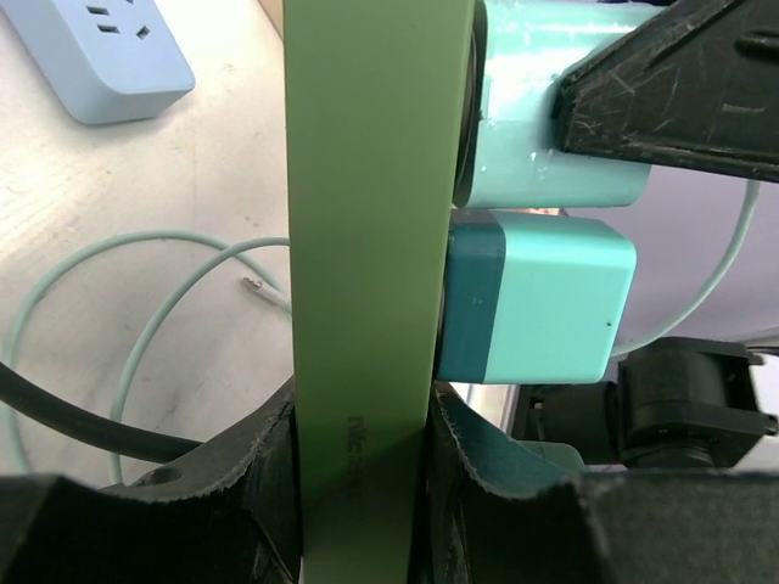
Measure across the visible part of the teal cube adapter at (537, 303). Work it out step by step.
Real size ≈ 4.0 cm
Edge pixels: (530, 382), (545, 216)
Size in the image = √((545 − 530)² + (382 − 216)²) = 167 px
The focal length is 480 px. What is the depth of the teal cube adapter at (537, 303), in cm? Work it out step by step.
Distance = focal length × real size / size in the image = 480 × 4.0 / 167 = 11.5 cm
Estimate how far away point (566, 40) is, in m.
0.09
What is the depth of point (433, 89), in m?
0.07
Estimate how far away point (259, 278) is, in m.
0.23
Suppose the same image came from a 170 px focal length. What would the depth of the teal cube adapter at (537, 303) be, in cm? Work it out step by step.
Distance = focal length × real size / size in the image = 170 × 4.0 / 167 = 4.1 cm
